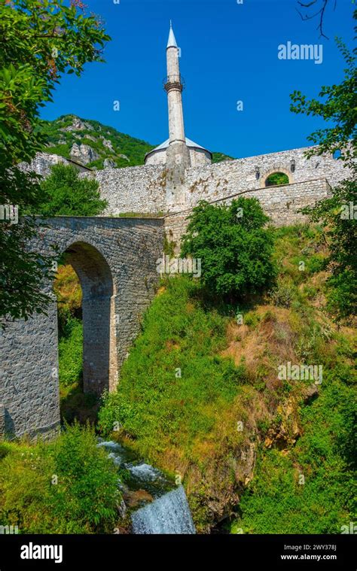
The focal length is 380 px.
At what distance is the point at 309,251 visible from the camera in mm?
15383

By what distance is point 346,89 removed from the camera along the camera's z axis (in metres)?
6.55

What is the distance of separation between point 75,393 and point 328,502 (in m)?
8.98

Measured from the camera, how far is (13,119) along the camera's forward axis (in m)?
3.87

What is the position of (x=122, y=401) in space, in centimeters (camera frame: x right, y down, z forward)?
(-178, 367, 1196)

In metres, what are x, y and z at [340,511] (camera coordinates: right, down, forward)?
(4.03, 5.63, 9.42)

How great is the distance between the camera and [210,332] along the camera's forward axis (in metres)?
13.0

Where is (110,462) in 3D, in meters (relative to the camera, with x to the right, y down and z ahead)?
(-1.41, 3.66, 7.81)

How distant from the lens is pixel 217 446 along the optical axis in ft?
30.6

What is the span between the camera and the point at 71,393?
14.2m

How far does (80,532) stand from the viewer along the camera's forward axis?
6.16m

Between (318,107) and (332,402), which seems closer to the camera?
(318,107)

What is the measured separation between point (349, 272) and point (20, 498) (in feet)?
23.8

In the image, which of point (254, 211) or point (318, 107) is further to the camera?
point (254, 211)

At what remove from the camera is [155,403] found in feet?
36.3

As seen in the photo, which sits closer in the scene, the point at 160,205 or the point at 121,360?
the point at 121,360

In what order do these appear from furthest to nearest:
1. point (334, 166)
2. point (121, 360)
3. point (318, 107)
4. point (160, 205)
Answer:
point (160, 205) > point (334, 166) > point (121, 360) > point (318, 107)

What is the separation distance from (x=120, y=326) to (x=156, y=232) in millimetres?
5177

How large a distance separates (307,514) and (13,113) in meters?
10.6

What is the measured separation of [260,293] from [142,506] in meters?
8.38

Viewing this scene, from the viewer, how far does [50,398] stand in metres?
9.96

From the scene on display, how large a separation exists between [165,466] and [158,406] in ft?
5.92

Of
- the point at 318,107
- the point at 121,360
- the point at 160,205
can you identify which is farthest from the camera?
the point at 160,205
